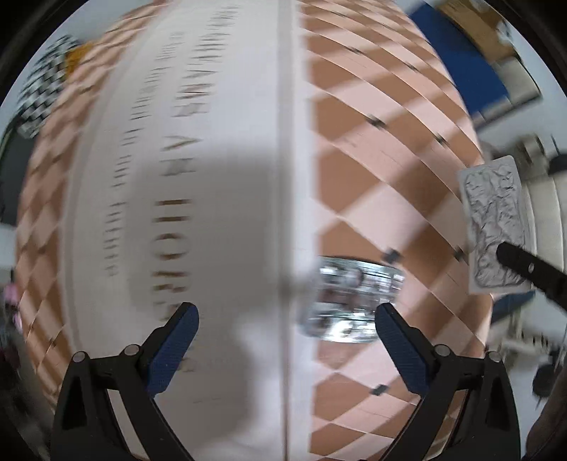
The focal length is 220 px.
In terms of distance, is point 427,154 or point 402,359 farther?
point 427,154

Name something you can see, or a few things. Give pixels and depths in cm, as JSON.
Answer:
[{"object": "crumpled shiny wrapper", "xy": [349, 301], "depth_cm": 14.1}]

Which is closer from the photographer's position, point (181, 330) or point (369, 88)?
point (181, 330)

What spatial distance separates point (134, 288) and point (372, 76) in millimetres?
290

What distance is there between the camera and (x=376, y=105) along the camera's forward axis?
157 millimetres

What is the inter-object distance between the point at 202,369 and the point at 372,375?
0.130 meters

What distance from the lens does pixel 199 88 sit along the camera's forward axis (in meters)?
0.151

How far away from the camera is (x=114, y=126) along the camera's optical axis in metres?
0.146

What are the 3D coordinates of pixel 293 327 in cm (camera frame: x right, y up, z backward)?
(0.7, -5.9, -13.9)

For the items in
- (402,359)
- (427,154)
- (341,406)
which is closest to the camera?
(402,359)

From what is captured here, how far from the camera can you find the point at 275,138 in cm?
14.9

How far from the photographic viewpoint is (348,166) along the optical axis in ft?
0.491

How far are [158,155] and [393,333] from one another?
7.68 inches

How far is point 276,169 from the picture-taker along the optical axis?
0.147m

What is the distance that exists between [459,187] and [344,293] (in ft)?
0.509

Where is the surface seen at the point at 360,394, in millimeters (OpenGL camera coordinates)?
(61, -125, -135)

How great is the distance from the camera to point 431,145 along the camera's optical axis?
0.157 metres

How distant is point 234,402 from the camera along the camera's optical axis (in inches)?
5.03
